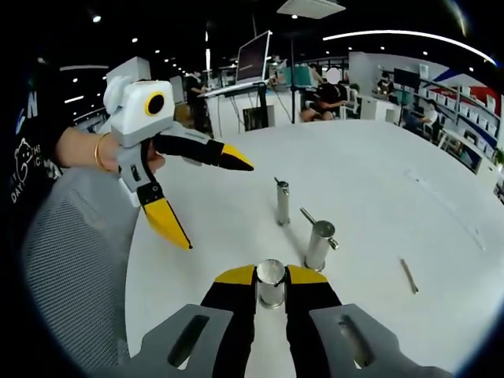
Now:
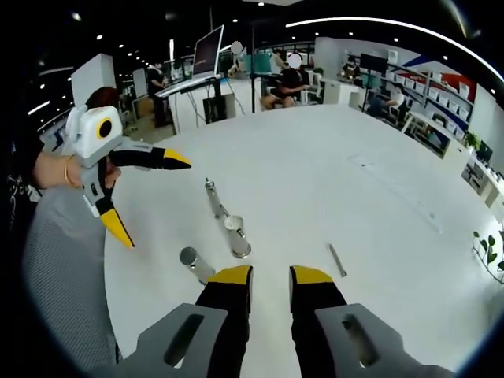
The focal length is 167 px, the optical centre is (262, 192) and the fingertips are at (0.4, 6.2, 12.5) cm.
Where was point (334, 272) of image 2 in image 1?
[406, 287]
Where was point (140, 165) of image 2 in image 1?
[191, 158]
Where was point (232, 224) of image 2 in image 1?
[321, 232]
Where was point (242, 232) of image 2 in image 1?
[335, 242]
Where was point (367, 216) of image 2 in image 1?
[428, 231]
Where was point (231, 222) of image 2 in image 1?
[319, 229]
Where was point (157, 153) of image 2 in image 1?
[214, 146]
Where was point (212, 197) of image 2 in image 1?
[283, 199]
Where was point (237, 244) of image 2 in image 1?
[313, 257]
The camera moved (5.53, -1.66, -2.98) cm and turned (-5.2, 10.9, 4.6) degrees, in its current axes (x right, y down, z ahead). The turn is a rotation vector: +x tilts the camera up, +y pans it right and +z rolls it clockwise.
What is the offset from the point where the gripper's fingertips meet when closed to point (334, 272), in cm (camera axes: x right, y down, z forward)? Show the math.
Match in image 1: (406, 287)
Lens distortion: too large to triangulate
Estimated depth ≈ 18.3 cm
Right of the camera ≈ 9.3 cm
Down from the camera ≈ 10.3 cm
From the fingertips = (right, down, depth) - fingertips = (9.3, 10.3, 18.3) - (0.4, 6.2, 12.5) = (8.9, 4.1, 5.8) cm
Between the fingers? no
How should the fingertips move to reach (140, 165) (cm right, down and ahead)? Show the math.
Match in image 1: (191, 158)
Lens distortion: too large to triangulate
Estimated depth ≈ 20.4 cm
Right of the camera ≈ -18.7 cm
Down from the camera ≈ -4.0 cm
From the fingertips = (right, down, depth) - fingertips = (-18.7, -4.0, 20.4) - (0.4, 6.2, 12.5) = (-19.1, -10.2, 7.9) cm
Between the fingers? no
